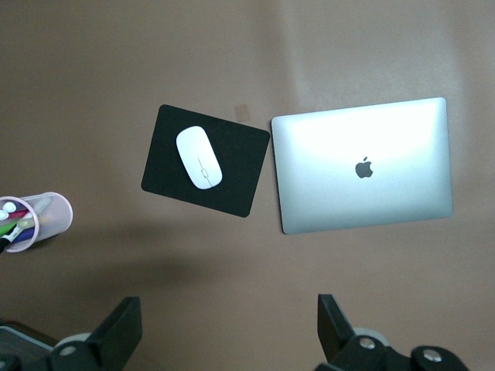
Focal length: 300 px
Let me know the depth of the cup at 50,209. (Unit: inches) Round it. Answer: It's roughly 21 inches from the lens.
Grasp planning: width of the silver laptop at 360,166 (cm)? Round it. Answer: Something like 21 centimetres.
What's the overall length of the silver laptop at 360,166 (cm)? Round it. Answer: 30 centimetres.
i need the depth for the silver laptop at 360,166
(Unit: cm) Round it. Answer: Estimated at 52 centimetres.
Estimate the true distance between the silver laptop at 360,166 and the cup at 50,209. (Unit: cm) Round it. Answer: ~55 centimetres
